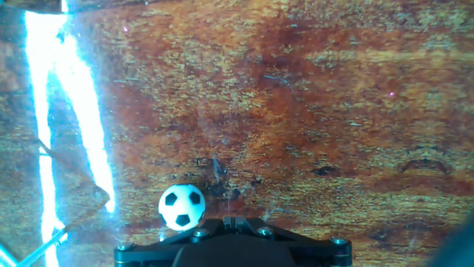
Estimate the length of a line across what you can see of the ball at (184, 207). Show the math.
Real size ~ 3.5 cm
Edge pixels: (158, 207), (205, 207)
Apparent size = 205 - 158 = 47 px
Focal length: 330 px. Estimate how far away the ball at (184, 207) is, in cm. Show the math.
Depth = focal length * real size / apparent size = 330 * 3.5 / 47 = 24.6 cm
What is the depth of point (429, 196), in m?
0.263
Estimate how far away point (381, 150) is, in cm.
25.8
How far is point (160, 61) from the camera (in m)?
0.256
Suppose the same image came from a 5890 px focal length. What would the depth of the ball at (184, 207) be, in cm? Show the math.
Depth = focal length * real size / apparent size = 5890 * 3.5 / 47 = 438.6 cm
